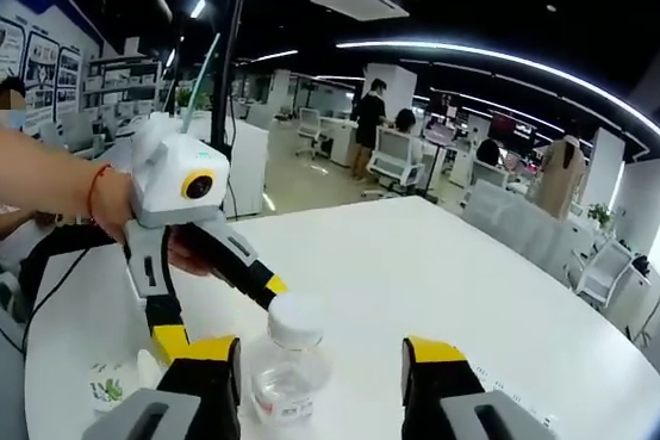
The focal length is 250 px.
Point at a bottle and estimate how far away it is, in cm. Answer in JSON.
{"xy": [291, 371], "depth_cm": 13.1}
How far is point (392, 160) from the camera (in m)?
2.687
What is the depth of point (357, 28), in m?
3.600
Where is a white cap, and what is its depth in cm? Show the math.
Pixel: (296, 315)
Endpoints: (268, 320), (322, 320)
Apparent size = 322 - 268 = 54 px
Real size ≈ 2.8 cm
Distance = focal length · real size / apparent size = 250 · 2.8 / 54 = 13.0 cm
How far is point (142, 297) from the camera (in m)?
0.124
